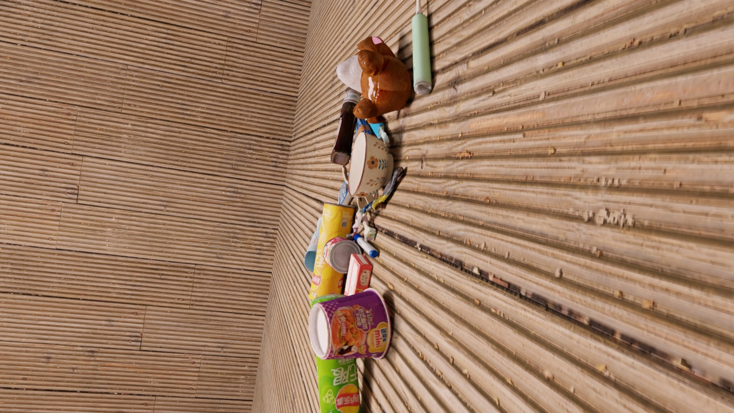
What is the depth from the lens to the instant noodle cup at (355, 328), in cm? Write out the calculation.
Opposite edges: (308, 324), (391, 324)
Real size across the line of sight ≈ 12.7 cm
Apparent size = 391 − 308 = 83 px
Focal length ≈ 530 px
Distance from the camera = focal length × real size ÷ apparent size = 530 × 12.7 ÷ 83 = 81.1 cm
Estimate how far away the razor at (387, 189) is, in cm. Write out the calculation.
Opposite edges: (404, 167), (365, 212)
Real size across the line of sight ≈ 10.0 cm
Apparent size = √((404 − 365)² + (212 − 167)²) = 60 px
Distance from the camera = focal length × real size ÷ apparent size = 530 × 10.0 ÷ 60 = 88.3 cm
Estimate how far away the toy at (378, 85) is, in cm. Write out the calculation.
Opposite edges: (359, 43), (402, 108)
Real size across the line of sight ≈ 13.7 cm
Apparent size = √((402 − 359)² + (108 − 43)²) = 78 px
Distance from the camera = focal length × real size ÷ apparent size = 530 × 13.7 ÷ 78 = 93.1 cm
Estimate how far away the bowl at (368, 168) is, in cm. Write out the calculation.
Opposite edges: (365, 131), (358, 196)
Real size across the line of sight ≈ 11.5 cm
Apparent size = √((365 − 358)² + (196 − 131)²) = 65 px
Distance from the camera = focal length × real size ÷ apparent size = 530 × 11.5 ÷ 65 = 93.8 cm
